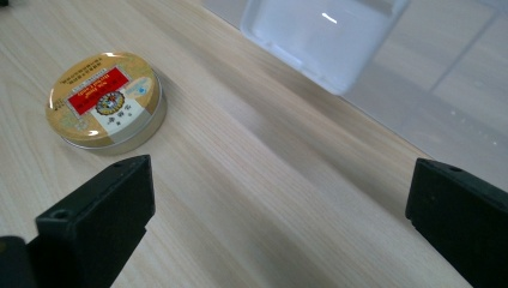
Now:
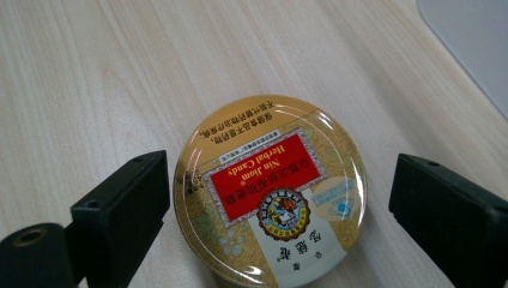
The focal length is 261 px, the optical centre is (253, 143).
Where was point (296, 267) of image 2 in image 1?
[118, 123]
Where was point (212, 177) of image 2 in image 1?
[69, 99]
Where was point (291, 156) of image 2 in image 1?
[113, 77]
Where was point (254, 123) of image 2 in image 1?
[91, 69]
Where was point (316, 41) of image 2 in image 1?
[142, 32]
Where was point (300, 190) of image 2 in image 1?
[118, 90]
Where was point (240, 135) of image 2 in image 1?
[83, 76]
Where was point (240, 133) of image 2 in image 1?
[83, 76]
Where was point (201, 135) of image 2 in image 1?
[61, 82]
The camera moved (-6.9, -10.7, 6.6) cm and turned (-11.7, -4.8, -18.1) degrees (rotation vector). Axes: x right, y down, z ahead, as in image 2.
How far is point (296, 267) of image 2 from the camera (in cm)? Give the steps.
Same point in image 1: (118, 123)
Lens distortion: small
With the camera's turn undone = (118, 123) rotated by (11.7, 4.8, 18.1) degrees = (159, 31)
Disparity in y = 31 - 267 = -236 px
Pixels from centre = 31 - 143 = -112 px
Depth = (focal length · move down - pixels from centre · move ahead) / disparity = (261 · (-10.7) - (-112) · 6.6) / (-236) = (-2792.7 - (-739.2)) / (-236) = -2053.5 / (-236) = 8.7 cm
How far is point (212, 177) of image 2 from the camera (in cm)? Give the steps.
Same point in image 1: (69, 99)
Lens distortion: small
With the camera's turn undone = (69, 99) rotated by (11.7, 4.8, 18.1) degrees = (118, -8)
Disparity in y = -8 - 177 = -185 px
Pixels from centre = -8 - 143 = -151 px
Depth = (focal length · move down - pixels from centre · move ahead) / disparity = (261 · (-10.7) - (-151) · 6.6) / (-185) = (-2792.7 - (-996.6)) / (-185) = -1796.1 / (-185) = 9.7 cm
